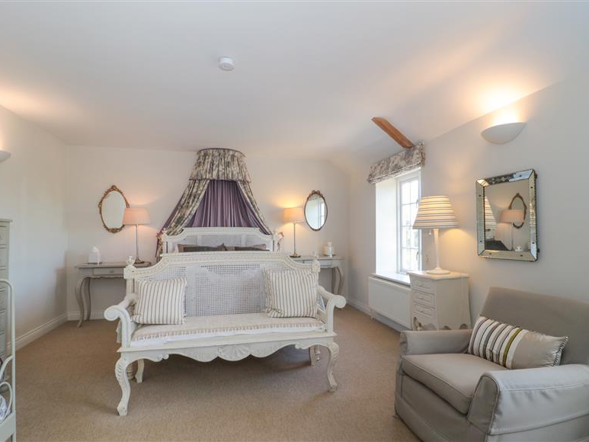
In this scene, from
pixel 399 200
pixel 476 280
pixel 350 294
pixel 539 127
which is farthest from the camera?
pixel 350 294

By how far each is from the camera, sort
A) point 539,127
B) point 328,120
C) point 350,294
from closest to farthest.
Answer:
point 539,127
point 328,120
point 350,294

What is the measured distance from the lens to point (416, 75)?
105 inches

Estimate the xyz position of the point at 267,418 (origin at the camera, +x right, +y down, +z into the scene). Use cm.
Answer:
(-18, 133, 224)

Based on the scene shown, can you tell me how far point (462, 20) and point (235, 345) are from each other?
2.60 meters

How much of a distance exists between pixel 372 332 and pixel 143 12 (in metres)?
3.81

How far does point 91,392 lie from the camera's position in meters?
2.60

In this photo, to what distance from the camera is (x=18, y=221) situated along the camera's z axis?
369 centimetres

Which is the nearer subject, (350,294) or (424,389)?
(424,389)

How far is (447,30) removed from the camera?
207 centimetres

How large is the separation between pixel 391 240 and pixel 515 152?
234 cm

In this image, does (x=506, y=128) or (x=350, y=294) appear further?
(x=350, y=294)

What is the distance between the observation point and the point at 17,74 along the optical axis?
2.69 m

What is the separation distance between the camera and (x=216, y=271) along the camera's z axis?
3.09 m

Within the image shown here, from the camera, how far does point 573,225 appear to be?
2.15 metres

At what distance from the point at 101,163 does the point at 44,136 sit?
0.82 metres

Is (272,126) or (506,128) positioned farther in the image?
(272,126)

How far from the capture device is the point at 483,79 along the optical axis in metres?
2.52

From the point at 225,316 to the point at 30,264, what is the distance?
2.72 metres

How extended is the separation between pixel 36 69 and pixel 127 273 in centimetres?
175

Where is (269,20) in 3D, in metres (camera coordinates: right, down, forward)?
(-0.15, -1.21, 2.02)

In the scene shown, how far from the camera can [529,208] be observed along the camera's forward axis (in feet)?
8.00

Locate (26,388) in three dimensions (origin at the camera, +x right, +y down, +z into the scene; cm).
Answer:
(-214, 134, 268)
